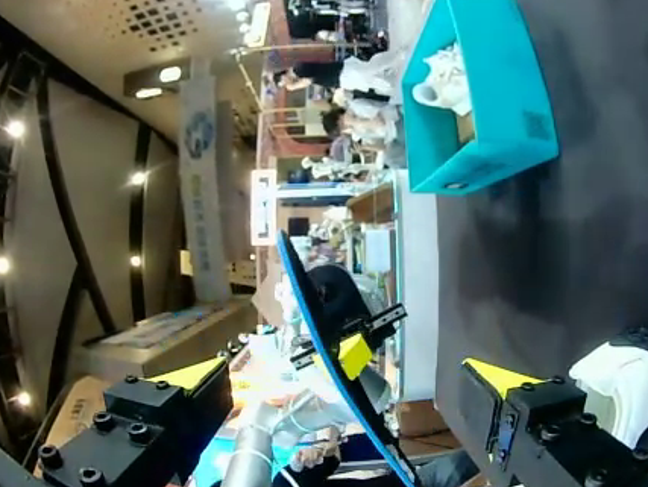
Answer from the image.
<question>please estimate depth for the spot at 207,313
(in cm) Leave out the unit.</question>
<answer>654.2</answer>
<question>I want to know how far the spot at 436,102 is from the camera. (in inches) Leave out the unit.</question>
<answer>23.9</answer>
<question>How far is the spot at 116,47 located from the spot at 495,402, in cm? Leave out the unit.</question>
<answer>725.4</answer>
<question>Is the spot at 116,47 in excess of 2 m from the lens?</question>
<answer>yes</answer>
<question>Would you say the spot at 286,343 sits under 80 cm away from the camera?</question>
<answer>no</answer>
